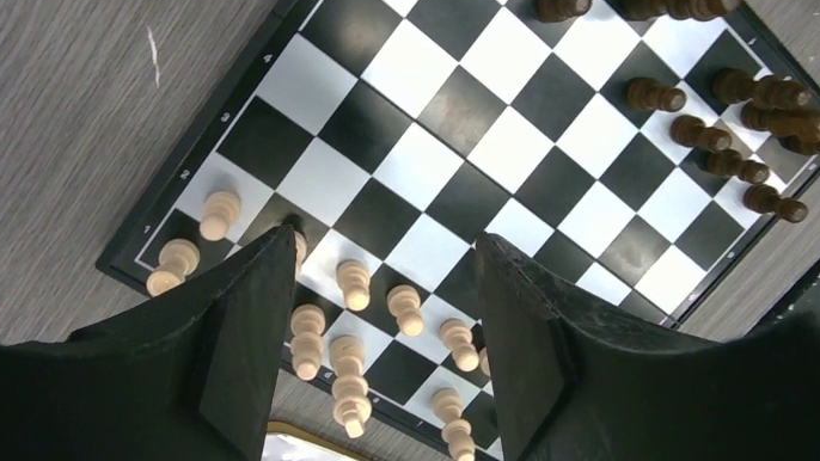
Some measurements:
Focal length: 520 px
When the dark brown pawn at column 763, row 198 is dragged toward the photo's centre, which side of it leads, left or right?
A: right
B: left
B
Imagine arms parked at each side of the frame. Which arm, left or right, would need to stretch more to reach the dark brown pawn?
A: right
B: left
B
